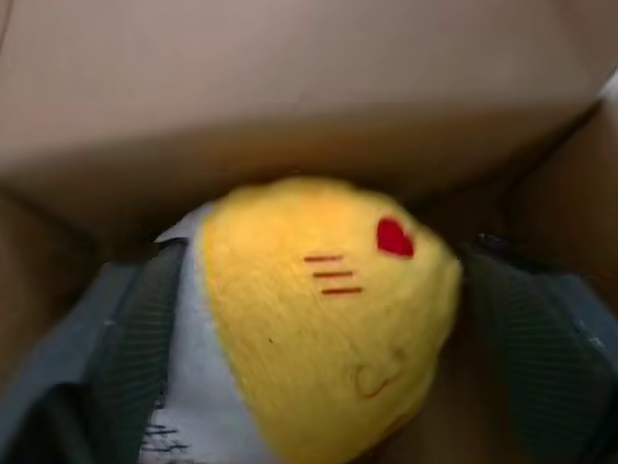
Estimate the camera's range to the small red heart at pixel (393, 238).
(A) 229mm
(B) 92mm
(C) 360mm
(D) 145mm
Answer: (B) 92mm
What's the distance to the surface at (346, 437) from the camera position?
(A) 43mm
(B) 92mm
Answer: (B) 92mm
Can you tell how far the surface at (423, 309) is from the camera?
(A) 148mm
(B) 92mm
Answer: (B) 92mm
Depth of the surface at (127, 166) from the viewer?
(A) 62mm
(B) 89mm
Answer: (B) 89mm
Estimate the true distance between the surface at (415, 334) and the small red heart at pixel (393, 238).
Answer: 20mm
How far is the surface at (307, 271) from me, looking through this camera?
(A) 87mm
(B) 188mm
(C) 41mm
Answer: (A) 87mm
